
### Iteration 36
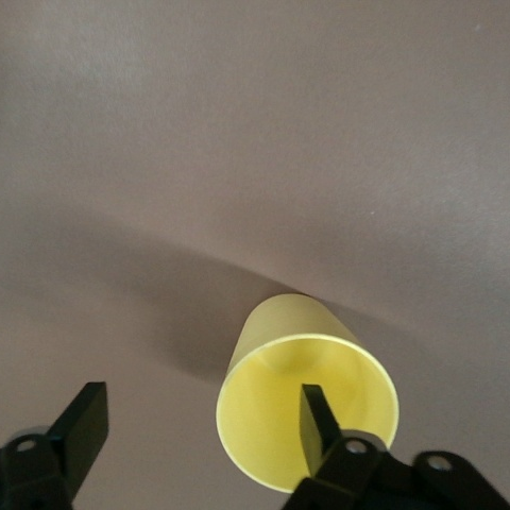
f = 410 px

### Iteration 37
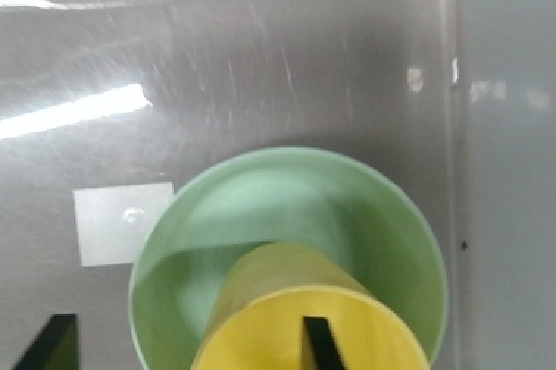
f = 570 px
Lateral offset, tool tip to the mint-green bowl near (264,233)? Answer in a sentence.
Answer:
In the left-right direction, the mint-green bowl near (264,233) is displaced from the claw by 28 mm right.
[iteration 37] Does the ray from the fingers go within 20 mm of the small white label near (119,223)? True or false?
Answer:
False
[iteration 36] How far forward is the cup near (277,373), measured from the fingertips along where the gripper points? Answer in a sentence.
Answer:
For the fingertips to be even with the cup near (277,373), the arm must advance 81 mm.
